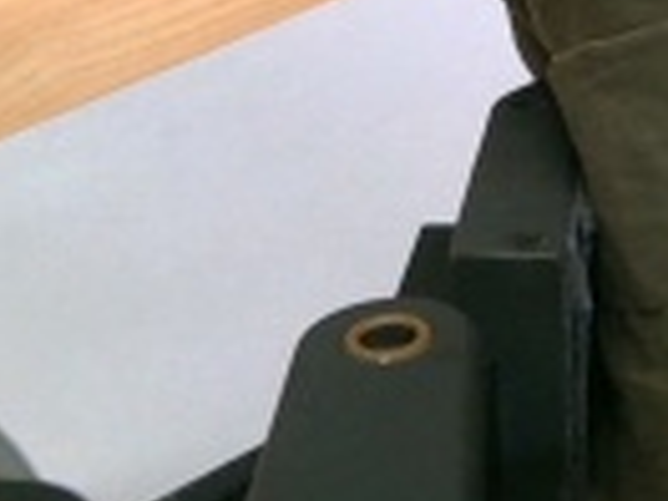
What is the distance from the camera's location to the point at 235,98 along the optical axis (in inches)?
12.49

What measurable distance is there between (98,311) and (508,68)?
0.425ft

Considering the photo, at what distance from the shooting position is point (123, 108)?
12.38 inches

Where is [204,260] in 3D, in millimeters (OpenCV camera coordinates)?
(-31, 2, 295)

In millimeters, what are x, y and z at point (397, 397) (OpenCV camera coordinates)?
(4, 9, 69)

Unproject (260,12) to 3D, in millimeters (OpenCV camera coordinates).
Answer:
(-22, -74, 354)

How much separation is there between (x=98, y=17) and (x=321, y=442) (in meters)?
0.30

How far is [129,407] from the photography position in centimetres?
27.9

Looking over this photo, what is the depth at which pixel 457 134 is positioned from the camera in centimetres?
31.3

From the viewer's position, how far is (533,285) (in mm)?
75

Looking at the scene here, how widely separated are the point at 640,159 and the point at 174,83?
0.25m

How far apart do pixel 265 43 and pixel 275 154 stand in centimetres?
3.7

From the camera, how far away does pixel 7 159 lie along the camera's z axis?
0.31 meters

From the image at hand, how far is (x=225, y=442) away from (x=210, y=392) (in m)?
0.01

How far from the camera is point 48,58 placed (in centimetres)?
34.4

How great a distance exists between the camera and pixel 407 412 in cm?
6.7

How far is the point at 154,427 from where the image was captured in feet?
0.91
